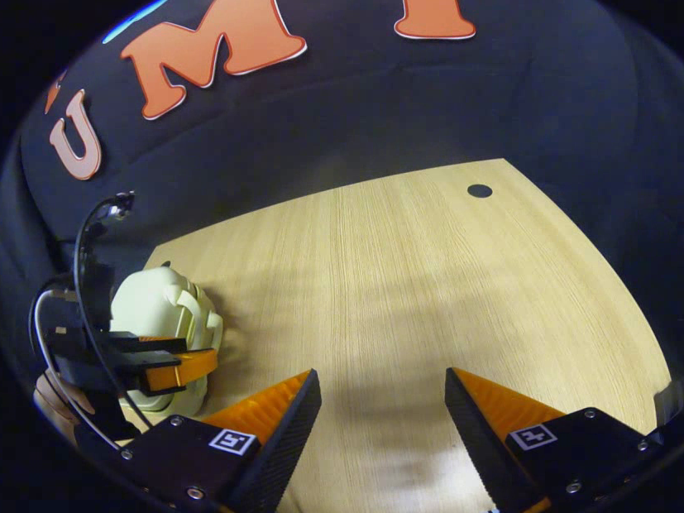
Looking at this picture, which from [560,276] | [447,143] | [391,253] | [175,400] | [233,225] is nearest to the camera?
[175,400]

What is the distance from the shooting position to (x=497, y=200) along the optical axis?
0.458 metres

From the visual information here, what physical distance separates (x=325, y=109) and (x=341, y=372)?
1.641 feet

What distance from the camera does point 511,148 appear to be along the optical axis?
49.5cm

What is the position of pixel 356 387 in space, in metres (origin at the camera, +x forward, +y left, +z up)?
(0.299, -0.014, -0.188)

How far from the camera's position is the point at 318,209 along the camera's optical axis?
594 mm

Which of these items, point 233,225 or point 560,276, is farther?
point 233,225

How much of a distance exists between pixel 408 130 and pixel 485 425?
1.822 ft

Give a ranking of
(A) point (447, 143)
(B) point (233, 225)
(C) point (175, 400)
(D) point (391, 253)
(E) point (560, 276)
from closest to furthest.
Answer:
(C) point (175, 400)
(E) point (560, 276)
(D) point (391, 253)
(A) point (447, 143)
(B) point (233, 225)

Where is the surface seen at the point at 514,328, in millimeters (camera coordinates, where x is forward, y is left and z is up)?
(282, -222, -108)

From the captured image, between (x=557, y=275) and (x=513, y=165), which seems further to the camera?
(x=513, y=165)

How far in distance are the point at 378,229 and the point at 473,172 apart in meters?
0.295

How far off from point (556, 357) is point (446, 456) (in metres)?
0.195

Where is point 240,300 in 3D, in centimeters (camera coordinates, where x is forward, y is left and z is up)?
(46.5, 19.2, -9.2)

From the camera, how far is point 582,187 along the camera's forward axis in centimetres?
51.0

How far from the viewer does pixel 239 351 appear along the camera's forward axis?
1.268 ft

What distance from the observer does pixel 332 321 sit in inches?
15.03

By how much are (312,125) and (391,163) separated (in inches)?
8.04

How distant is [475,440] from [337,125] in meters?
0.548

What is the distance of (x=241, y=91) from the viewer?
370 millimetres

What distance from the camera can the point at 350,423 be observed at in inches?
10.44

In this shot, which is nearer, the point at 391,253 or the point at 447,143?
the point at 391,253

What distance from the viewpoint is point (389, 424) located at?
0.826 feet
